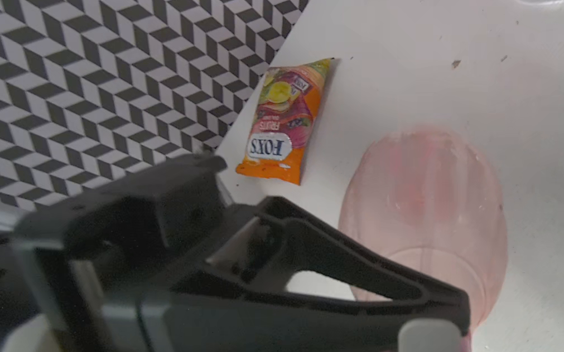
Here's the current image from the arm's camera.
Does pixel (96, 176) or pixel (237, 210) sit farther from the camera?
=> pixel (96, 176)
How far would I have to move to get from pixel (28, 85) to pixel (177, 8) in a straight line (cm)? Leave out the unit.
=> 21.9
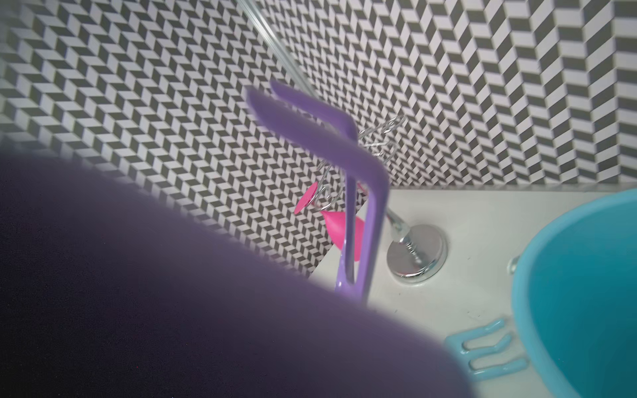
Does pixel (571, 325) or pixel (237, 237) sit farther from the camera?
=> pixel (237, 237)
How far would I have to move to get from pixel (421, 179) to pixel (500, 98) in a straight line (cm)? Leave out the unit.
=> 30.9
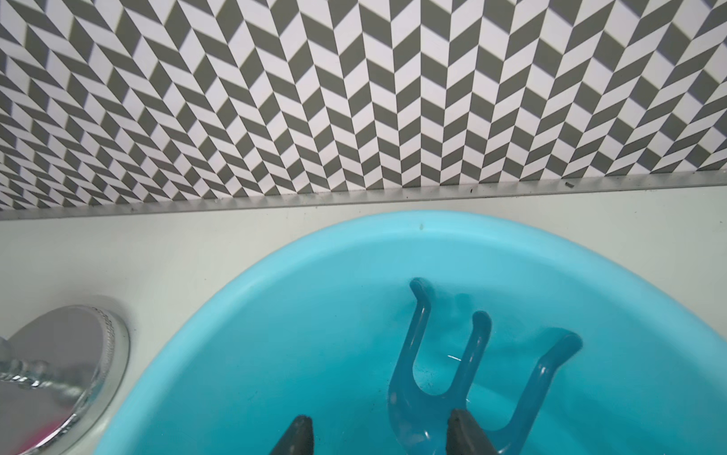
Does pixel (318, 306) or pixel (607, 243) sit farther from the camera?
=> pixel (607, 243)
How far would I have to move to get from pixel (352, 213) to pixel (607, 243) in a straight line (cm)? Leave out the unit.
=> 28.0
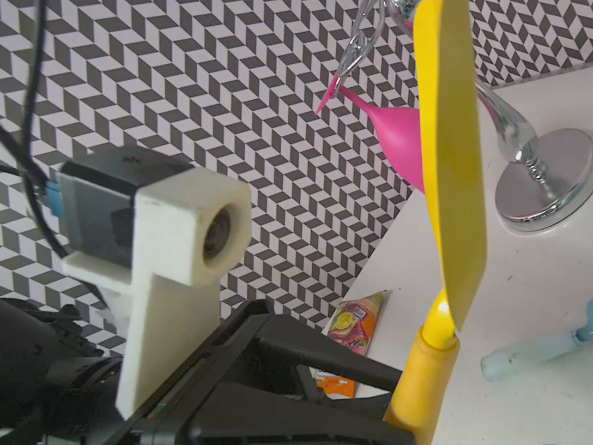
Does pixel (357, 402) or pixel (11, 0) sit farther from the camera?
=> pixel (11, 0)
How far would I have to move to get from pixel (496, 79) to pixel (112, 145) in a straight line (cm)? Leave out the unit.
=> 69.4
